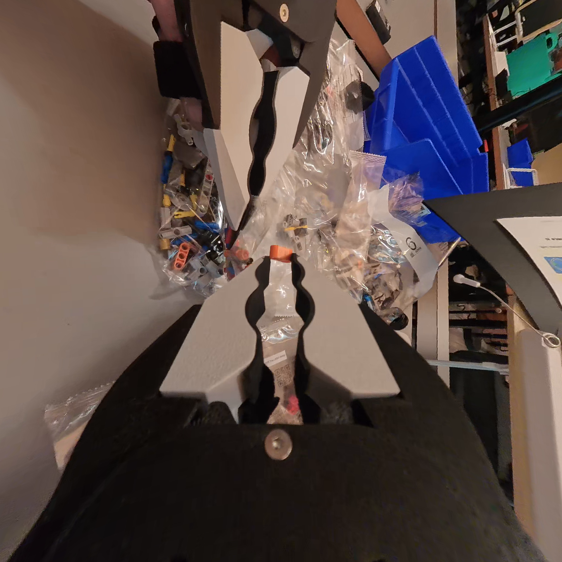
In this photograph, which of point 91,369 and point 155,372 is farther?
point 91,369

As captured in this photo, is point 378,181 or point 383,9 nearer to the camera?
point 378,181

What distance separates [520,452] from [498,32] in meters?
3.33

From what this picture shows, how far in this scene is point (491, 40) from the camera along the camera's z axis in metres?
1.88

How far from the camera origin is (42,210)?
14.9 centimetres

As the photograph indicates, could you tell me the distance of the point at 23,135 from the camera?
0.484 ft

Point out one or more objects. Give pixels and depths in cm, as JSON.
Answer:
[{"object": "bag", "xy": [278, 304], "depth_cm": 25.1}]

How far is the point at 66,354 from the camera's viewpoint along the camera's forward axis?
0.15m

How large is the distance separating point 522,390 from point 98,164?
1.305 ft

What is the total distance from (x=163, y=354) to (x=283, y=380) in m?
0.18

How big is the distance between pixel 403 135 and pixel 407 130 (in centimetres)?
1.2

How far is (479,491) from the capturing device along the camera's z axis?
0.152ft

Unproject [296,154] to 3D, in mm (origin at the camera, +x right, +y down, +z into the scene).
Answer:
(18, -152, 282)

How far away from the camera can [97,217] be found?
0.543 feet

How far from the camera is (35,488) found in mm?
133

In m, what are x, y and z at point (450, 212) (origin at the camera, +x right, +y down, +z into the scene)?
(0.235, -0.095, 0.328)

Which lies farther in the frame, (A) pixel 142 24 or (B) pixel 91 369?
(A) pixel 142 24

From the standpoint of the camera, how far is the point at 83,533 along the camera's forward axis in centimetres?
3.8
